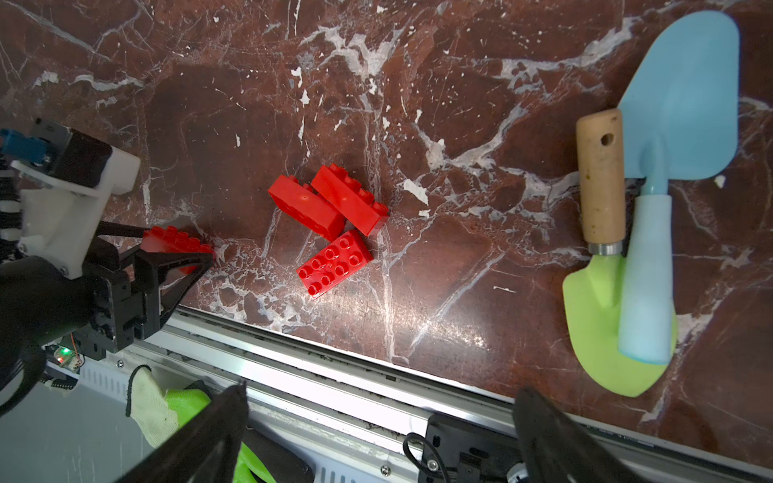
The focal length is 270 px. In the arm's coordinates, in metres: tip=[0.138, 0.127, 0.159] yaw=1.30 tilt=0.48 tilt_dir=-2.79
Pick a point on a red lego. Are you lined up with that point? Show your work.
Red lego: pixel (344, 257)
Going straight down, the gripper lands at: (424, 289)
Gap right in the picture ~ -0.067 m
Gap up in the picture ~ 0.027 m
Picture right, in the arm's axes = (cos(yaw), sin(yaw)) = (cos(1.30), sin(1.30)) = (0.267, 0.964)
Picture up, in the arm's axes = (-sin(yaw), cos(yaw)) = (-0.964, 0.267)
Move = gap right * picture right + gap up * picture up = -0.067 * (0.267, 0.964) + 0.027 * (-0.964, 0.267) = (-0.044, -0.057) m
New position = tip + move = (0.138, 0.127) + (-0.044, -0.057) = (0.094, 0.070) m
Length of the move = sqrt((-0.044)**2 + (-0.057)**2) = 0.072 m
Lined up (within 0.02 m)? 0.072 >= 0.02, so no
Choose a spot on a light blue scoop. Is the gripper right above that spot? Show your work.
Light blue scoop: pixel (677, 106)
Going straight down, the gripper lands at: (424, 289)
Gap right in the picture ~ 0.161 m
Gap up in the picture ~ 0.124 m
Picture right, in the arm's axes = (cos(yaw), sin(yaw)) = (cos(1.30), sin(1.30)) = (0.267, 0.964)
Picture up, in the arm's axes = (-sin(yaw), cos(yaw)) = (-0.964, 0.267)
Move = gap right * picture right + gap up * picture up = 0.161 * (0.267, 0.964) + 0.124 * (-0.964, 0.267) = (-0.077, 0.188) m
New position = tip + move = (0.138, 0.127) + (-0.077, 0.188) = (0.061, 0.315) m
Length of the move = sqrt((-0.077)**2 + 0.188**2) = 0.203 m
Lined up (within 0.02 m)? 0.203 >= 0.02, so no
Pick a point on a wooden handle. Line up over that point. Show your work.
Wooden handle: pixel (600, 128)
Going straight down, the gripper lands at: (424, 289)
Gap right in the picture ~ 0.110 m
Gap up in the picture ~ 0.109 m
Picture right, in the arm's axes = (cos(yaw), sin(yaw)) = (cos(1.30), sin(1.30)) = (0.267, 0.964)
Picture up, in the arm's axes = (-sin(yaw), cos(yaw)) = (-0.964, 0.267)
Move = gap right * picture right + gap up * picture up = 0.110 * (0.267, 0.964) + 0.109 * (-0.964, 0.267) = (-0.076, 0.135) m
New position = tip + move = (0.138, 0.127) + (-0.076, 0.135) = (0.062, 0.262) m
Length of the move = sqrt((-0.076)**2 + 0.135**2) = 0.155 m
Lined up before moving (within 0.02 m)? 0.155 >= 0.02, so no
